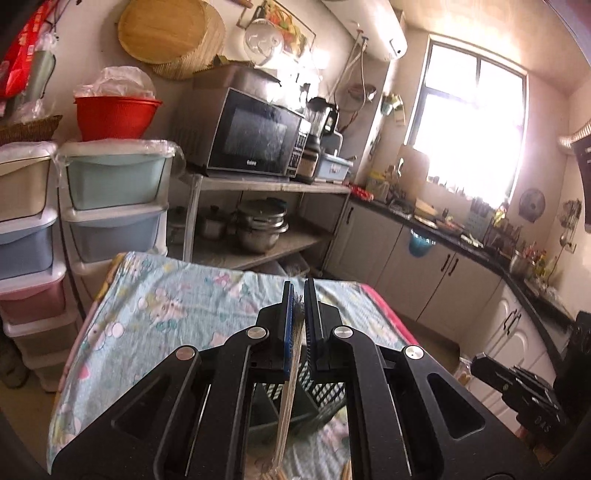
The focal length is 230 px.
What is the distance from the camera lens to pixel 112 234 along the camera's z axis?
0.47 m

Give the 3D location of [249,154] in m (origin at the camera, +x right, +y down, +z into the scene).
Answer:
(-0.156, -0.278, 0.733)

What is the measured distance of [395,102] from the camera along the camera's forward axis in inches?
61.98

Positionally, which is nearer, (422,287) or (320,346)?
(320,346)

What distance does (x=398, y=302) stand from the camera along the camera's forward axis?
1.47 metres

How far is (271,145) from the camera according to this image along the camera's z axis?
2.621 ft

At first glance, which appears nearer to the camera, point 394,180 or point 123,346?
point 123,346

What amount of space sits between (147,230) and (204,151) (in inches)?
11.34

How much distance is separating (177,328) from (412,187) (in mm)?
1927

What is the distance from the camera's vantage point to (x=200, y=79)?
634 mm

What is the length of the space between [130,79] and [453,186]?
2217 mm

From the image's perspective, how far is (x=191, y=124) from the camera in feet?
2.10

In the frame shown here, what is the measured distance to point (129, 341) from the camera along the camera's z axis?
0.30 m

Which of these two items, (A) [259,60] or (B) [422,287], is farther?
(B) [422,287]

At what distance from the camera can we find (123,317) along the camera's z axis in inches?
12.80

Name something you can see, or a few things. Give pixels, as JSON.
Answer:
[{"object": "dark plastic basket", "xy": [318, 395]}]

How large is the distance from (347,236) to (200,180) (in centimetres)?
122.5

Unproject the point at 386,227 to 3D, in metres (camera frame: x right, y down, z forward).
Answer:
(0.613, -0.058, 1.447)
